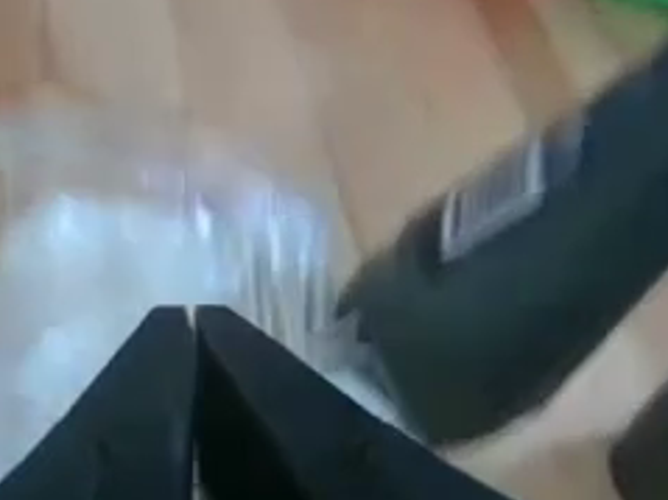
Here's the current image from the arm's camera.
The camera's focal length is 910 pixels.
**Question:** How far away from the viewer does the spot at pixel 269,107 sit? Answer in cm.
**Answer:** Looks like 26.9 cm.

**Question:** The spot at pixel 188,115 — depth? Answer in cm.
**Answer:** It's about 24.7 cm away.

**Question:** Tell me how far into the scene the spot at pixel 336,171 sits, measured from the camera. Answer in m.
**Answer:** Around 0.268 m.

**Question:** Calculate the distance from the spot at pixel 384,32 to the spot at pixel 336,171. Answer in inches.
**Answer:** It comes to 3.3 in.

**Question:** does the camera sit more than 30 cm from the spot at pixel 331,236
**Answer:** no

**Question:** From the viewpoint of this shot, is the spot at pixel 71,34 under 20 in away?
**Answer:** yes

